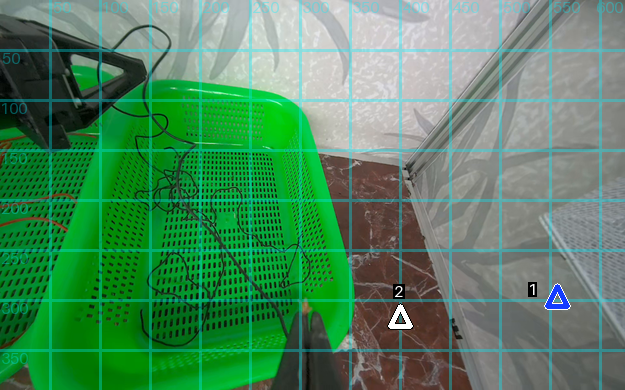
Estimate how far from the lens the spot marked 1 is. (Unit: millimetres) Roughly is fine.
Around 284 millimetres.
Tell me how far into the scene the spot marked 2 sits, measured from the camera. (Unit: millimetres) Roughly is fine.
Around 330 millimetres.
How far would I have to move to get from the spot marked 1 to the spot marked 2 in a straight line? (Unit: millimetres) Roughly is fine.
Around 195 millimetres.
